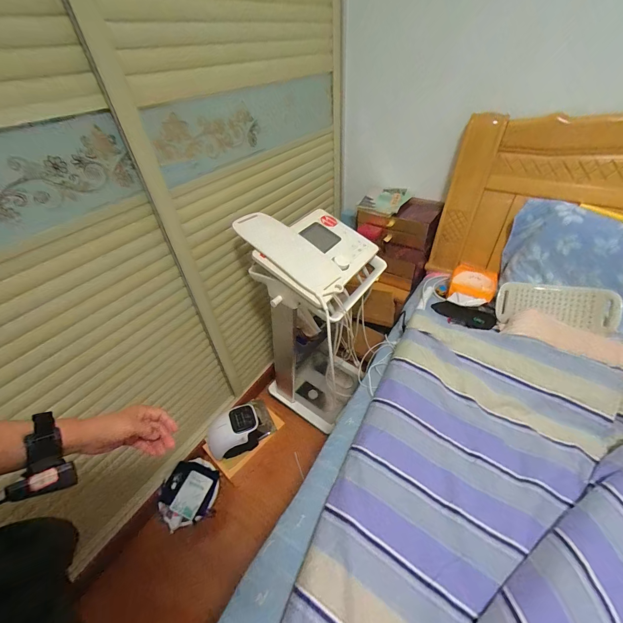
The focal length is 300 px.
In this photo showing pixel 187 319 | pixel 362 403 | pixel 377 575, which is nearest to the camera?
pixel 377 575

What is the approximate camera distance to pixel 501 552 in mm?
567

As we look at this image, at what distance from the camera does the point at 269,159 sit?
1059 mm

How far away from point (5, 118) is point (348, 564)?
1130 mm

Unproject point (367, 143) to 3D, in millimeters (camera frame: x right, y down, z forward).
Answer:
(272, -823, 1448)

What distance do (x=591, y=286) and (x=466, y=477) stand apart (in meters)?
0.760

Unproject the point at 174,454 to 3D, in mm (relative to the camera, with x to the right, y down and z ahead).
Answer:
(-567, 592, 1222)

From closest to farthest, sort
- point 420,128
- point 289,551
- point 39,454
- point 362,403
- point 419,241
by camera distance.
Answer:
1. point 39,454
2. point 289,551
3. point 362,403
4. point 419,241
5. point 420,128

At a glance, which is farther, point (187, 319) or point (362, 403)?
point (187, 319)

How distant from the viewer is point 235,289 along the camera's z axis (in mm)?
1148

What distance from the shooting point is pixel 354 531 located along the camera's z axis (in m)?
0.608

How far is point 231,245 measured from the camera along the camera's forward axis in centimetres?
105.0

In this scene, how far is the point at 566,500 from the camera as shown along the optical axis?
618 millimetres

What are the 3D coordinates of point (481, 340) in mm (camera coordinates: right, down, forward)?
(517, 88, 901)

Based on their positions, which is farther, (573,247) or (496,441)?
(573,247)

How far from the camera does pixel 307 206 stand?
135.0cm

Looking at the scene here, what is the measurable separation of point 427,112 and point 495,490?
60.66 inches

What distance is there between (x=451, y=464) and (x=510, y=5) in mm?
1653

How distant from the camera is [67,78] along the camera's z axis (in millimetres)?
622

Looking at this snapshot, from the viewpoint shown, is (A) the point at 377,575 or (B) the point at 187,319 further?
(B) the point at 187,319

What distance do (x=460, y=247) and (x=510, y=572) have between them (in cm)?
103.2

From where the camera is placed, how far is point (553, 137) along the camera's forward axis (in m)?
0.974

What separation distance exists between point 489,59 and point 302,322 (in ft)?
4.495
